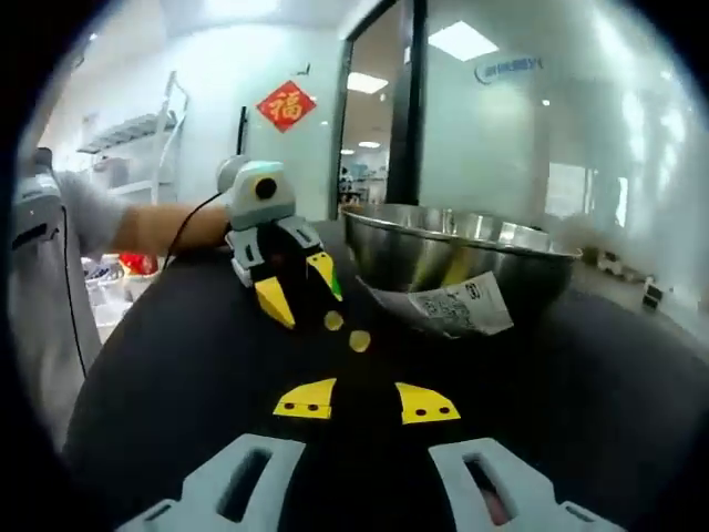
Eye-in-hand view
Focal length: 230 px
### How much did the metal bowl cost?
I can't tell what the bowl cost from this photo.

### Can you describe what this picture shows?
A fisheye view from your gripper shows a black table with a shiny metal bowl, a crumpled white packet with printing on it and two small yellowish pieces, while a person's arm reaches in next to another gripper with yellow fingertips, and a red diamond-shaped decoration hangs on the wall behind.

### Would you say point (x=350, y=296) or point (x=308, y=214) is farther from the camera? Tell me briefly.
Looks like point (x=308, y=214).

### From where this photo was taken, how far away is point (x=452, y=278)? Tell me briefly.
About 10 cm from the camera.

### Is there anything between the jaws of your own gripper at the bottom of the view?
No, your gripper's jaws are open and not holding anything.

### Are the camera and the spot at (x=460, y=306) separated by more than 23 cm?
No.

